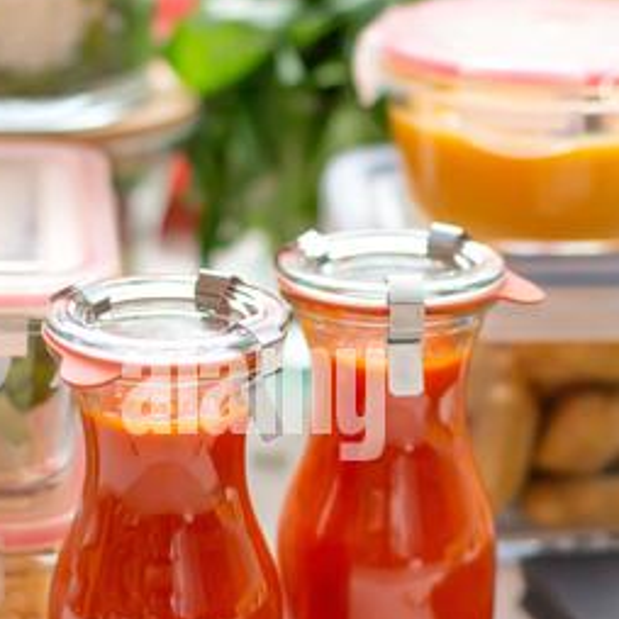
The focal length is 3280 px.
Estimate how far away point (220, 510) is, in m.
0.939
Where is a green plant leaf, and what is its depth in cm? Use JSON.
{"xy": [230, 37], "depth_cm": 128.6}
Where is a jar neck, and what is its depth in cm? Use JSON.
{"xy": [371, 388], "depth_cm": 96.7}
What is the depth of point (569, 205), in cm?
109.3
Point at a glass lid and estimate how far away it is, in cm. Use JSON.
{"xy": [169, 322], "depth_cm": 95.1}
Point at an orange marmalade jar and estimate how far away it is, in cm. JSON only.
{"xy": [164, 537], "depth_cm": 93.1}
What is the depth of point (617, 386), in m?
1.103
